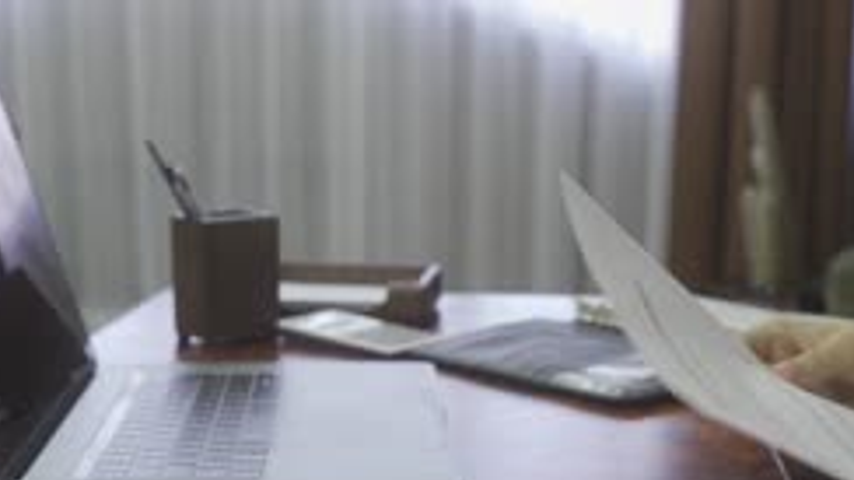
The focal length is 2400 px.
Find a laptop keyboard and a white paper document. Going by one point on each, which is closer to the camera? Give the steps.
Laptop keyboard: at (194, 432), depth ≈ 140.3 cm
White paper document: at (750, 380), depth ≈ 116.5 cm
Comparison: 116.5 < 140.3
Closer: white paper document
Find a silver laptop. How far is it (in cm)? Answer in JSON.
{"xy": [54, 366], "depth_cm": 148.9}
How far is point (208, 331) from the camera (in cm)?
171.3
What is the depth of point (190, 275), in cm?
170.5
